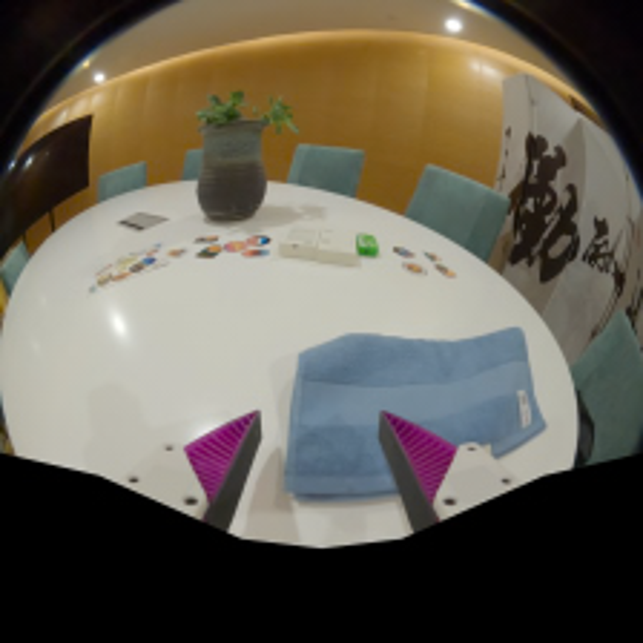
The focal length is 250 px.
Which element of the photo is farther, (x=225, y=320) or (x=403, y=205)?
(x=403, y=205)

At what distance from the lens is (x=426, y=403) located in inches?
9.43

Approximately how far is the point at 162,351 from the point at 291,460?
0.693ft

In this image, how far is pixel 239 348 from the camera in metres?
0.289

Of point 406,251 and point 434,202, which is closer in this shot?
point 406,251

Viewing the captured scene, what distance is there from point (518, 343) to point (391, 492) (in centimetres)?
25.5

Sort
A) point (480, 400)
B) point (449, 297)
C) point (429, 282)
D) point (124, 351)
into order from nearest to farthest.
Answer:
1. point (480, 400)
2. point (124, 351)
3. point (449, 297)
4. point (429, 282)

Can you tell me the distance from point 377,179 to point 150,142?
9.959ft

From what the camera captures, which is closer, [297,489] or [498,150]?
[297,489]

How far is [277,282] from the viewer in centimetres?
40.8

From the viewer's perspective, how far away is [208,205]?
564 millimetres

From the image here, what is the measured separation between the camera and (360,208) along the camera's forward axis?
84.6cm

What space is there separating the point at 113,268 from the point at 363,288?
0.553m

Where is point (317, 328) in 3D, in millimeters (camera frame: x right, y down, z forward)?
(-6, 10, 330)

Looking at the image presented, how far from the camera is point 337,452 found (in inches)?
7.21

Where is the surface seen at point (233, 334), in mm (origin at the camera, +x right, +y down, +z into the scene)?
(-112, 17, 306)

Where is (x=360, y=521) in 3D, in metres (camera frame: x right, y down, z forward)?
(0.031, 0.164, 0.154)

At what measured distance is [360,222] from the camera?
0.708m

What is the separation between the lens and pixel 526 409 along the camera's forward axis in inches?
8.39

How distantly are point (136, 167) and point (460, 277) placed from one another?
2249 mm

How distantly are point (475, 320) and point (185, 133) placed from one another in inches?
142.85

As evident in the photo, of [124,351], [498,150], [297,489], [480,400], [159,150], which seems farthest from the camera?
[159,150]

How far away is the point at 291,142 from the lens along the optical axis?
7.711ft
